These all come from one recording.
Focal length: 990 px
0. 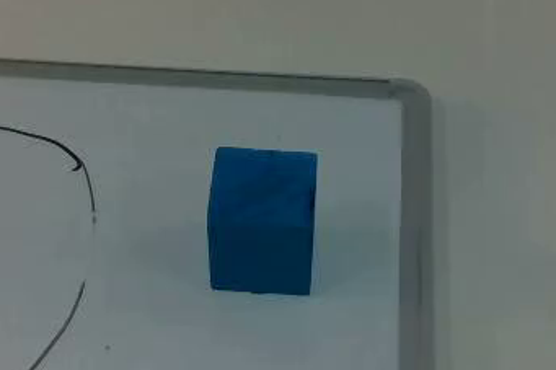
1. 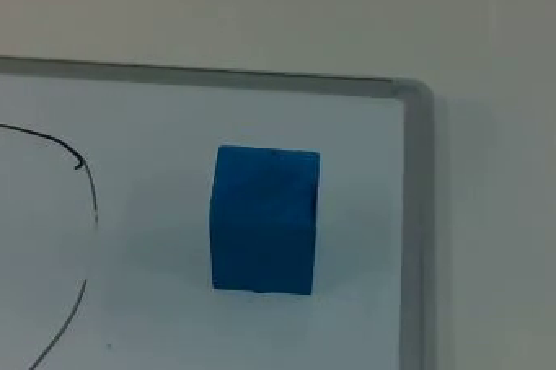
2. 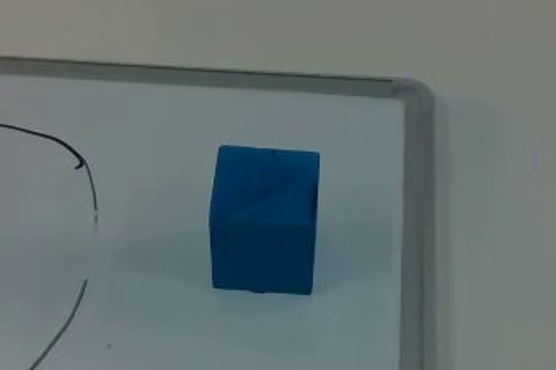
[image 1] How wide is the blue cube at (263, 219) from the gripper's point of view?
0.048 meters.
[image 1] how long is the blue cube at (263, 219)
0.068 meters.
